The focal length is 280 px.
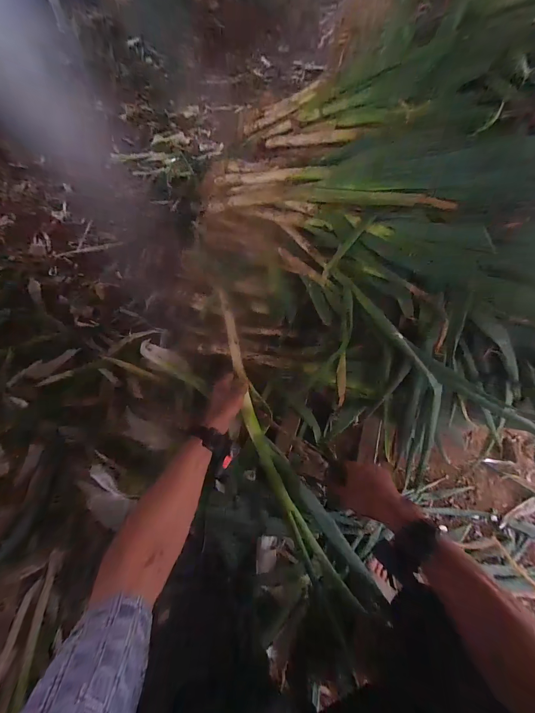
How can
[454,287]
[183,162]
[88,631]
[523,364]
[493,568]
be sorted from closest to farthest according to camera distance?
[88,631], [454,287], [523,364], [493,568], [183,162]

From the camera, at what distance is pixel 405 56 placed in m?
0.633

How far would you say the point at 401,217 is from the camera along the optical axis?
1.731 feet

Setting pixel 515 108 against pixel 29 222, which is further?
pixel 29 222

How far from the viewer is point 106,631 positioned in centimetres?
24.6

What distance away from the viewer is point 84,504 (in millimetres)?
833

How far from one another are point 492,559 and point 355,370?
0.749m

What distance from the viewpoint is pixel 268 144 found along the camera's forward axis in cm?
77.4

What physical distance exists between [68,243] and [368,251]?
1637 millimetres

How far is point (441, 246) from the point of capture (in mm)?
495

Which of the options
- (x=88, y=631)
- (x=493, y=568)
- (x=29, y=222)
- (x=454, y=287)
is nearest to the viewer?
(x=88, y=631)

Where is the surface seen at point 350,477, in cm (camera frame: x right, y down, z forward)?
(14.4, 21.0, 49.0)

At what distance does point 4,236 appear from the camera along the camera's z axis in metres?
1.413

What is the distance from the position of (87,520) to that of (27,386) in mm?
511

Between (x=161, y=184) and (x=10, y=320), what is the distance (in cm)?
115.4

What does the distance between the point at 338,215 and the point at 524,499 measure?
1.064m

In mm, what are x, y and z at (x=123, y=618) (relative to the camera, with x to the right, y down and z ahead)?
(-131, 239, 259)

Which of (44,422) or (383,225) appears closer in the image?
(383,225)

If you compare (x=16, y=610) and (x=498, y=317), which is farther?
(x=16, y=610)

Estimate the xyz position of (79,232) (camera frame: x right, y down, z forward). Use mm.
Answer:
(-1063, -704, 1603)

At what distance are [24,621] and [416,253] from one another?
3.909 feet

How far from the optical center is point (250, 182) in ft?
2.191

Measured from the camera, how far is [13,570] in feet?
2.303
